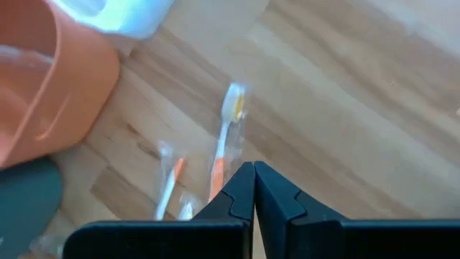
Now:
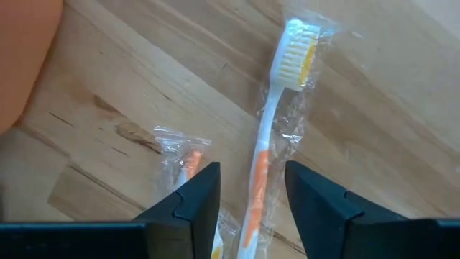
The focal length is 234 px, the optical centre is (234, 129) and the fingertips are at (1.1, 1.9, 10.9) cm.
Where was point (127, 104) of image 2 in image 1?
[145, 130]
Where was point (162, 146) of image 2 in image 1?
[161, 155]
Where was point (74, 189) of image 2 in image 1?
[106, 182]
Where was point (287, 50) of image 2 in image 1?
[229, 99]
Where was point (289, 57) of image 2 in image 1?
[229, 103]
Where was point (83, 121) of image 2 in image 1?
[119, 139]
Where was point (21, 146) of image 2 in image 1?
[82, 154]
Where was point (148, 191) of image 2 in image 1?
[150, 184]
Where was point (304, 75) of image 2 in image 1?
[237, 112]
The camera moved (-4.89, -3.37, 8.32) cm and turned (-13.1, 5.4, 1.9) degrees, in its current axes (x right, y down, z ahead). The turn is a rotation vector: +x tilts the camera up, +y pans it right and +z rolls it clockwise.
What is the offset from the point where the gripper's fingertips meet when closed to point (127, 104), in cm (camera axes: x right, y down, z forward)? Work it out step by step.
Match in image 1: (145, 130)
Lens distortion: small
Without the rotation = (145, 130) rotated by (13.1, -5.4, -1.9) degrees = (115, 78)
Shift in y = 78 − 104 = -26 px
Pixels from centre = 78 − 129 = -51 px
Depth = (focal length × move down − pixels from centre × move ahead) ÷ shift = (234 × (-3.37) − (-51) × 8.32) ÷ (-26) = (-788.58 − (-424.32)) ÷ (-26) = -364.26 ÷ (-26) = 14.0 cm
Right of the camera = (x − centre x) × depth ÷ focal length = (127 − 234) × 14.0 ÷ 234 = -6.4 cm
Down from the camera = (y − centre y) × depth ÷ focal length = (104 − 129) × 14.0 ÷ 234 = -1.5 cm
From the fingertips = (right, down, depth) − fingertips = (-6.4, -1.5, 14.0) − (1.1, 1.9, 10.9) = (-7.5, -3.4, 3.1) cm
Would the fingertips close on that exact spot? no
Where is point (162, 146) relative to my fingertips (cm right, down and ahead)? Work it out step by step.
Match in image 1: (161, 155)
Lens distortion: small
Without the rotation = (161, 155) rotated by (13.1, -5.4, -1.9) degrees = (136, 104)
Shift in y = 104 − 146 = -42 px
Pixels from centre = 104 − 129 = -25 px
Depth = (focal length × move down − pixels from centre × move ahead) ÷ shift = (234 × (-3.37) − (-25) × 8.32) ÷ (-42) = (-788.58 − (-208)) ÷ (-42) = -580.58 ÷ (-42) = 13.8 cm
Right of the camera = (x − centre x) × depth ÷ focal length = (162 − 234) × 13.8 ÷ 234 = -4.2 cm
Down from the camera = (y − centre y) × depth ÷ focal length = (146 − 129) × 13.8 ÷ 234 = 1.0 cm
From the fingertips = (right, down, depth) − fingertips = (-4.2, 1.0, 13.8) − (1.1, 1.9, 10.9) = (-5.3, -0.9, 2.9) cm
Would the fingertips close on that exact spot? no
